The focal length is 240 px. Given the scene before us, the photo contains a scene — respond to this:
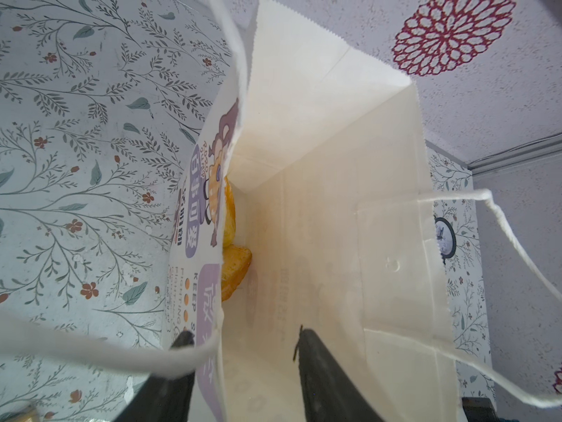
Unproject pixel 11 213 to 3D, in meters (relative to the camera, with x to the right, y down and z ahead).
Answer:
(-0.309, 0.003, 0.232)

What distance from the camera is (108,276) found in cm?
27.1

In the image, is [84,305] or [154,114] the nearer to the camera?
[84,305]

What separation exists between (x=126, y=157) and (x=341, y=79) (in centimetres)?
29.5

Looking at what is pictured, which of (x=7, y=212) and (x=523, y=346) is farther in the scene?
(x=523, y=346)

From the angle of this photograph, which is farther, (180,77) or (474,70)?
(474,70)

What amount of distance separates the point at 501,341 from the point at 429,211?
78.7 cm

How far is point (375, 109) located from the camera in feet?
0.59

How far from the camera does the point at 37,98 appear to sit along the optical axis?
0.862ft

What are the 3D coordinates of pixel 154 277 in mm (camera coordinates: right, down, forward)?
(-170, 84, 298)

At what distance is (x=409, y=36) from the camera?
19.10 inches

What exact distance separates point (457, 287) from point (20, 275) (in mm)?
835

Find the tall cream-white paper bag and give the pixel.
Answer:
[333,164]

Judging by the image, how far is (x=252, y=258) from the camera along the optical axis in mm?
307

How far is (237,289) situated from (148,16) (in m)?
0.43

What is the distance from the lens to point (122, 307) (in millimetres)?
273

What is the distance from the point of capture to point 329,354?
8.0 cm

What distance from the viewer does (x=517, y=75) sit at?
1.792ft
